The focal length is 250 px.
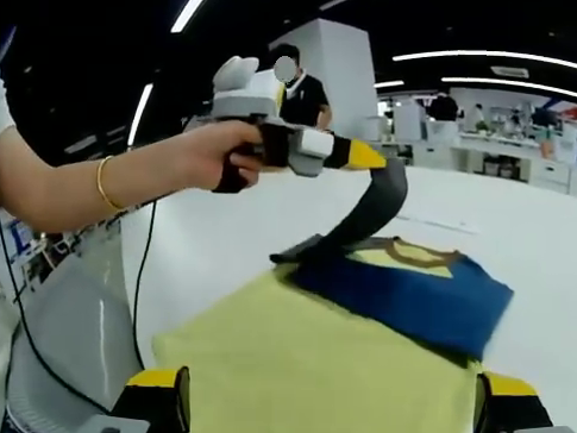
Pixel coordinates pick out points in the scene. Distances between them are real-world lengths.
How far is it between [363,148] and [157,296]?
1.433 ft

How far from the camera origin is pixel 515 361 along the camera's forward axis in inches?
5.67

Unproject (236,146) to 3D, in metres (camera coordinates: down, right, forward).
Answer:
(-0.066, -0.050, 0.230)

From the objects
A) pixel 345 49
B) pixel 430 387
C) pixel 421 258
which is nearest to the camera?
pixel 430 387

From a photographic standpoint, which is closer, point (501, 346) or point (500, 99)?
point (501, 346)

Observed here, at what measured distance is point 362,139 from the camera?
2781 mm

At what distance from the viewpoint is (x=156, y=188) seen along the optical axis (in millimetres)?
217

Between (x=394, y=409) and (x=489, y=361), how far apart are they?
116 mm

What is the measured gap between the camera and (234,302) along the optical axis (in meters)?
0.36

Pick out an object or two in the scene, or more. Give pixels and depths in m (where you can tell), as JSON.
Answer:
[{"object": "black cable", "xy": [136, 295]}, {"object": "white table", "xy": [565, 236]}, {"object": "person", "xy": [298, 87], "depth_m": 1.590}, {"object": "flat yellow sheet", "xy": [315, 395], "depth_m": 0.190}, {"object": "dark sleeve", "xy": [363, 218]}, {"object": "navy garment", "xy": [418, 292], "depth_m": 0.285}]

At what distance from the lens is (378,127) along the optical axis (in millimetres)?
2514

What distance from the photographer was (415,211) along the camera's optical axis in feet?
1.85

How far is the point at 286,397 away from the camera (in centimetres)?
19.4

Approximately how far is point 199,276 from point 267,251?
0.15 metres

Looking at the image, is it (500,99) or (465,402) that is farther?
(500,99)

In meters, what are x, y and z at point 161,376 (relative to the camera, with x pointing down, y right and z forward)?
(0.063, -0.057, 0.080)

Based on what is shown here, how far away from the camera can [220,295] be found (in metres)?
0.39

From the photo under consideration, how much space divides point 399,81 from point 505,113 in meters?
2.83
